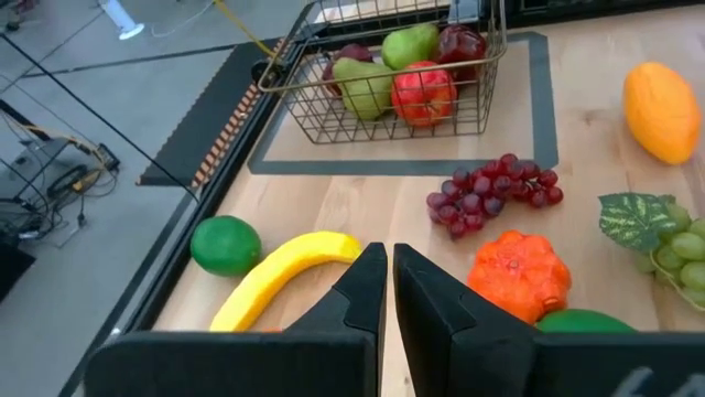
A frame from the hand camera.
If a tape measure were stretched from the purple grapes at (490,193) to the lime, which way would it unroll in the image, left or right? left
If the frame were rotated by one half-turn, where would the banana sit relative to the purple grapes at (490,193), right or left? right
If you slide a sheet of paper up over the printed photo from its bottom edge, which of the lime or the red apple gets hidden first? the lime
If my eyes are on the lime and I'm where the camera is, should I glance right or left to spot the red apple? right
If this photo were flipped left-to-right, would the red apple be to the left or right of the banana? left
